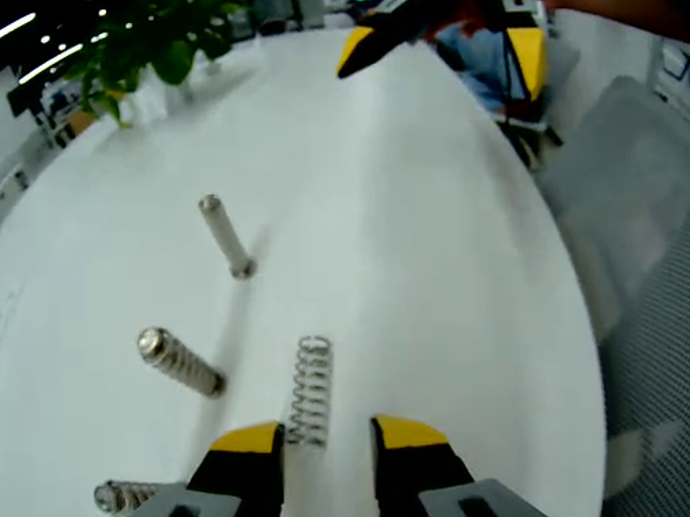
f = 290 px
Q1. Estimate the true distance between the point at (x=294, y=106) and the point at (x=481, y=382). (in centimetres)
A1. Approximately 37.5 centimetres.

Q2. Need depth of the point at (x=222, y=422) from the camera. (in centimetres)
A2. Approximately 11.5 centimetres.

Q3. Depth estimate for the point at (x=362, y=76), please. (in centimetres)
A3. Approximately 43.7 centimetres.

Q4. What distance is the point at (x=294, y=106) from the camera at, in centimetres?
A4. Approximately 35.1 centimetres.

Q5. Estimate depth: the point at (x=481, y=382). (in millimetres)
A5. Approximately 122 millimetres.

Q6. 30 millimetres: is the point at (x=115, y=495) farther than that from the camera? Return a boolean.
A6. True

